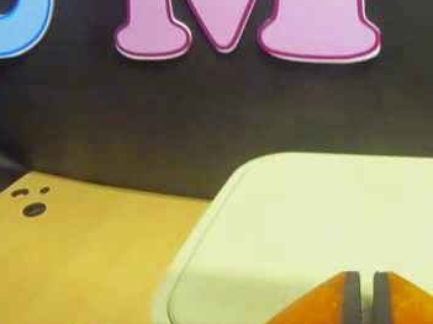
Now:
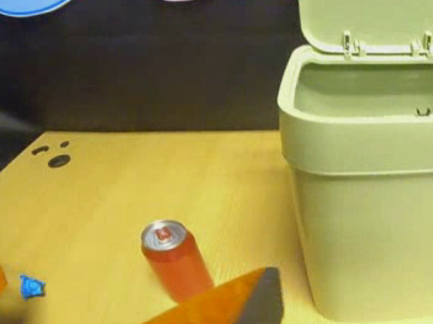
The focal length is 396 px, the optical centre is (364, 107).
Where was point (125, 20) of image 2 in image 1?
[91, 73]
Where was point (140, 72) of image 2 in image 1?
[110, 131]
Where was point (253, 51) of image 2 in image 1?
[238, 118]
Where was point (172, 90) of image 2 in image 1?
[146, 155]
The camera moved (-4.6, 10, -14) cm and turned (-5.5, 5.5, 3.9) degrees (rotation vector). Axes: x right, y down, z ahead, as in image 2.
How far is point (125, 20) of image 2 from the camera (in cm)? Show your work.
Same point in image 1: (91, 73)
Lens distortion: too large to triangulate
Depth ~ 57.9 cm
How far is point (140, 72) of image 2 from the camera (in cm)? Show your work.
Same point in image 1: (110, 131)
Lens distortion: too large to triangulate
Depth ~ 65.3 cm
